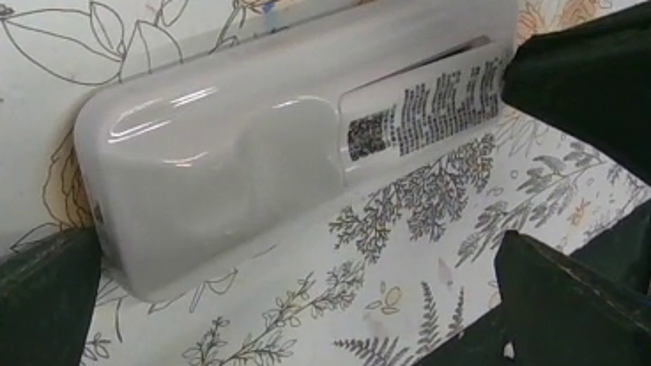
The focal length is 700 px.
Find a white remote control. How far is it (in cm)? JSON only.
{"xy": [283, 114], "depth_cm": 14.9}
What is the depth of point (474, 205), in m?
0.257
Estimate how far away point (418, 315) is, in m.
0.254
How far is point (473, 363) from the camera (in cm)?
30.4
